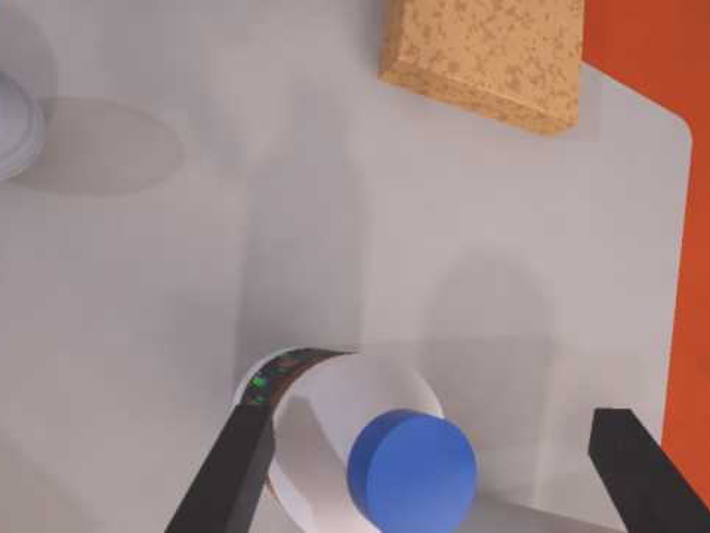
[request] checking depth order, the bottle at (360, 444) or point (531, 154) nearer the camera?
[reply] the bottle at (360, 444)
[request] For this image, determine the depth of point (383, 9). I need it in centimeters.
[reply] 27.3 centimetres
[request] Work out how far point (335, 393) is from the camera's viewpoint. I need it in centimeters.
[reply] 14.9 centimetres
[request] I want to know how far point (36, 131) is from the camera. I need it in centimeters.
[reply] 18.7 centimetres
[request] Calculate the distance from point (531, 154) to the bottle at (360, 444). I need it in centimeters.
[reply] 22.3 centimetres
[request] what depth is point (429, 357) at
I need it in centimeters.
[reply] 26.1 centimetres
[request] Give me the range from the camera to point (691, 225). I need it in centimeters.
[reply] 34.5 centimetres
